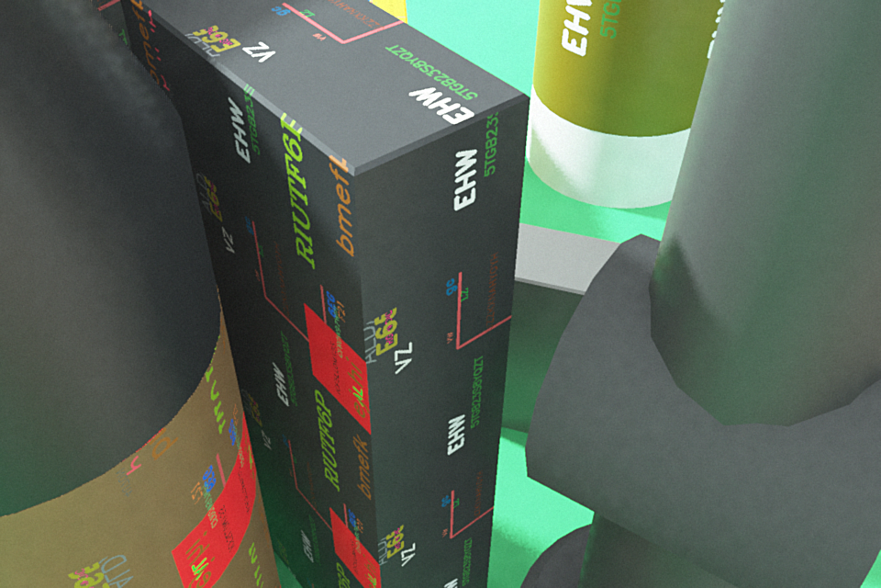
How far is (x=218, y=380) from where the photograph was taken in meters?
0.16

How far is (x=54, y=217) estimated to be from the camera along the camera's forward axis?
0.11 metres

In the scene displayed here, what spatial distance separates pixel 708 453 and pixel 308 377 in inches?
3.29

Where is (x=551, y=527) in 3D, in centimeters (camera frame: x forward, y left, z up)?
(30.5, -3.7, -7.8)

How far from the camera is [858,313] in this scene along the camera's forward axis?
138 millimetres

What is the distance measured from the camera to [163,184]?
0.424ft

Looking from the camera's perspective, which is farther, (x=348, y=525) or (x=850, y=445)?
(x=348, y=525)

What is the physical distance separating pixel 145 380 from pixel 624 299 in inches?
3.37

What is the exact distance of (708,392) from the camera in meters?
0.15

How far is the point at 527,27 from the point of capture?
1.870 feet

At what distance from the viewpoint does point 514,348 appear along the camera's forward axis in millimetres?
306

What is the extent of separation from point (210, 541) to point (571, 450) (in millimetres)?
70

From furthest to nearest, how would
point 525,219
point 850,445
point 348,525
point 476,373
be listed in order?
point 525,219 → point 348,525 → point 476,373 → point 850,445

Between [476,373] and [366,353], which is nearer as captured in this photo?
[366,353]

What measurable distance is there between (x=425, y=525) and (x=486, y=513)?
25 millimetres

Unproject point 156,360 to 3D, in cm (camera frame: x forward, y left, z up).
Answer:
(13.7, 4.3, -1.0)

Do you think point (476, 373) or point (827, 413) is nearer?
point (827, 413)

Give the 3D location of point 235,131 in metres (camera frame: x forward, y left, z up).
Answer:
(0.166, 0.038, 0.030)

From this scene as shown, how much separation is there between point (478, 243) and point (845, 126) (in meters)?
0.07

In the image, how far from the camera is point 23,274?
0.11m

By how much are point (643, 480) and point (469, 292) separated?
47 mm

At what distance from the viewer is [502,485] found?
1.040 ft

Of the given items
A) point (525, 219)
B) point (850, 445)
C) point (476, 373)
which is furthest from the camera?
point (525, 219)
